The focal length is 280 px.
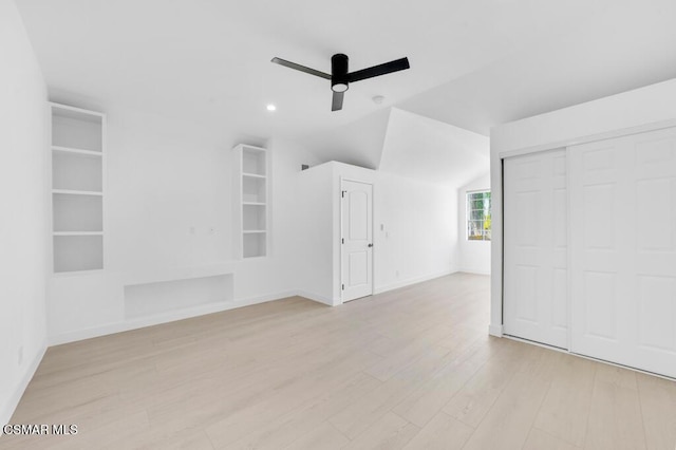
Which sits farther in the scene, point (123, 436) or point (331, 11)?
point (331, 11)

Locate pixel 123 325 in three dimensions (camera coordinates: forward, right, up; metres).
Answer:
(3.51, -2.71, -1.27)

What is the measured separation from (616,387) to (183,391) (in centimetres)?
344

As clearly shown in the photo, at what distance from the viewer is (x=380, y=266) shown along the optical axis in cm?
540

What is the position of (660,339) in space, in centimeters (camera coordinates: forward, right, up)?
(233, 270, -96)

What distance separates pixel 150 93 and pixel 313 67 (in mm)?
2058

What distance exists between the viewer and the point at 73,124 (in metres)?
3.51

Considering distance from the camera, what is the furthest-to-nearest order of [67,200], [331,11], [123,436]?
[67,200]
[331,11]
[123,436]

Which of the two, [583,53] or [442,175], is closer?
[583,53]

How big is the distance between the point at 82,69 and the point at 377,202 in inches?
170

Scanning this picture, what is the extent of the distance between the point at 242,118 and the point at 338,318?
10.6 feet

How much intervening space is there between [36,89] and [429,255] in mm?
6756

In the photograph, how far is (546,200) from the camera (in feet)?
9.68

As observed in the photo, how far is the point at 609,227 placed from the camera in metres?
2.58

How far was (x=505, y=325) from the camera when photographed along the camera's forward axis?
126 inches

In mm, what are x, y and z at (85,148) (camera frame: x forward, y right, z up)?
(3600, -3278, 992)

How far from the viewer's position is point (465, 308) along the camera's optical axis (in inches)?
169

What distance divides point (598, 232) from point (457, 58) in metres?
2.13

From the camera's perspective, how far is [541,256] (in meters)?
2.98

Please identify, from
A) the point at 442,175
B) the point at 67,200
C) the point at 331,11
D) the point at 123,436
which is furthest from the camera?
the point at 442,175

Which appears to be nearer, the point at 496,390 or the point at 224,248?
the point at 496,390

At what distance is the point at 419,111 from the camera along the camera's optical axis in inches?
152

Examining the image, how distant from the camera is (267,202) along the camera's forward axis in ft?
16.4
